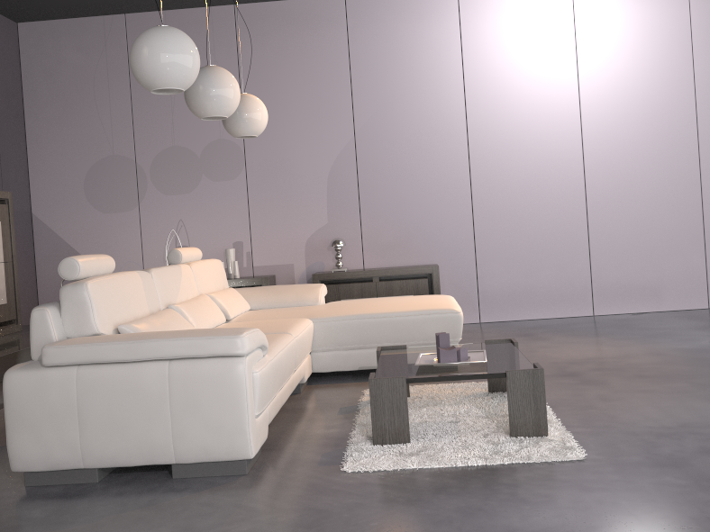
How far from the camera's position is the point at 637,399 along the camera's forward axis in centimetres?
375

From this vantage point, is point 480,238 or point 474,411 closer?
point 474,411

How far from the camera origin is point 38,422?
3.01 meters

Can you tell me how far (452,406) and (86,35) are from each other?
17.2 ft

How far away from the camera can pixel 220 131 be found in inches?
283

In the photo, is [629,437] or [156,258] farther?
[156,258]

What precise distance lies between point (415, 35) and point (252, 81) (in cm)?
151

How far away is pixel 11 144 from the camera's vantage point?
23.1 ft

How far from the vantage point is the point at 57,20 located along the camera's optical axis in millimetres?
7234

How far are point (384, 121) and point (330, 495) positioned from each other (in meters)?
4.85

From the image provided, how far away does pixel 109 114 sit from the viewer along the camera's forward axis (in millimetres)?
7241

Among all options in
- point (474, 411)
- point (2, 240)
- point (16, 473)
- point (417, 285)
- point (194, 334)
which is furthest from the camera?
point (417, 285)

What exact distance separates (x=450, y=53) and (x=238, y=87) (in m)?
3.15

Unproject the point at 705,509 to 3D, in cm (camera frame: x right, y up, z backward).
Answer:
(101, -71, -231)

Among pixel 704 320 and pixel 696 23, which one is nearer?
pixel 704 320

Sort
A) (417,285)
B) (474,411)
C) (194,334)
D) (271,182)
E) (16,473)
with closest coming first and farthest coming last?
(194,334)
(16,473)
(474,411)
(417,285)
(271,182)

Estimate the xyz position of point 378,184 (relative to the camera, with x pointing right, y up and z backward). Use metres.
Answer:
(0.21, 0.73, -7.10)

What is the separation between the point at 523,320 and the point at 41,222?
175 inches

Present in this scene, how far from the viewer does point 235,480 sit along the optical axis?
2.94m

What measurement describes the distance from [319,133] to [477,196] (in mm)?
1522

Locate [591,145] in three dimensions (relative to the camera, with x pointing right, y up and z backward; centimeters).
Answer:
(208, 106, -696)

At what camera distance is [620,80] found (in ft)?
22.7

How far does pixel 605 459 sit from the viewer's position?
286 centimetres
